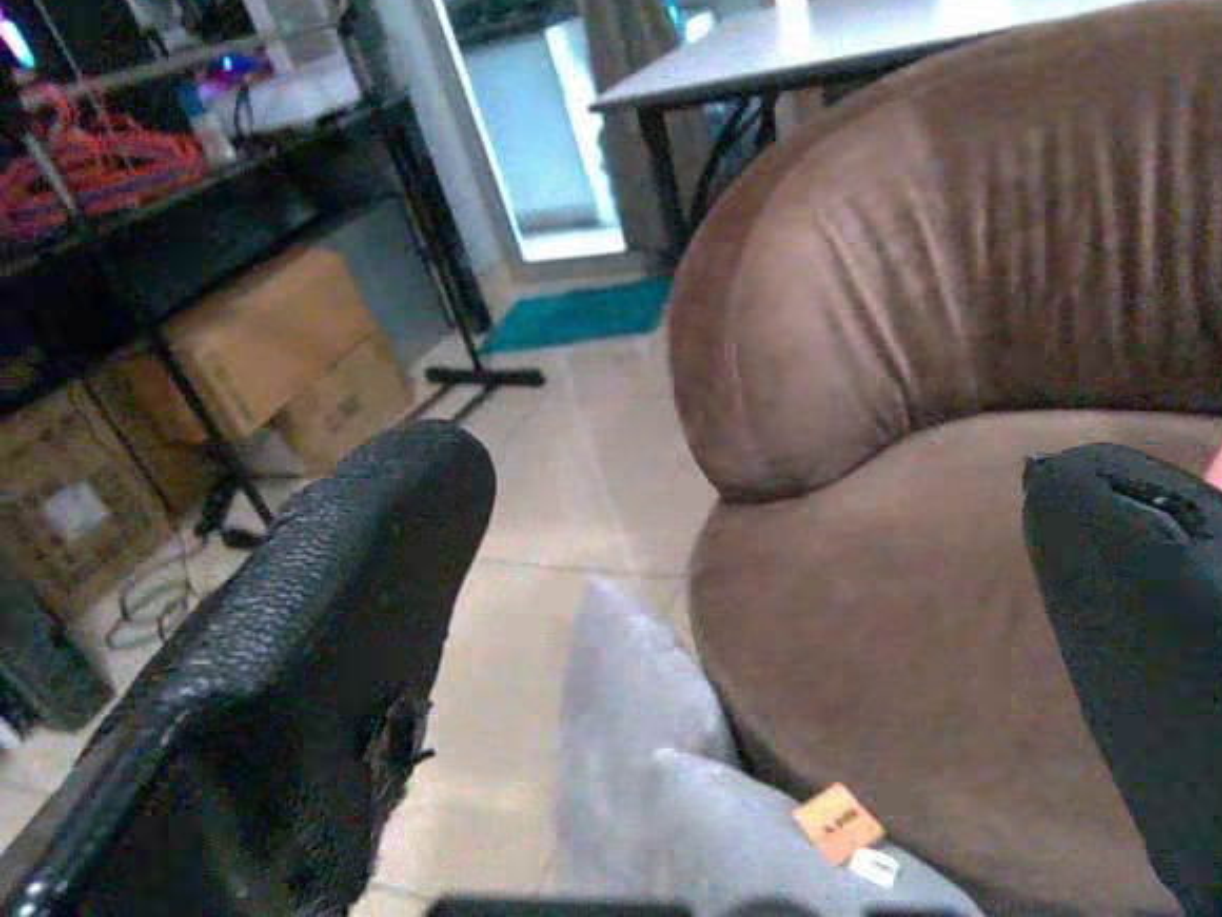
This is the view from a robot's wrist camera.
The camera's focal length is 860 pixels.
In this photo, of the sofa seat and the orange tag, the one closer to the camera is the orange tag.
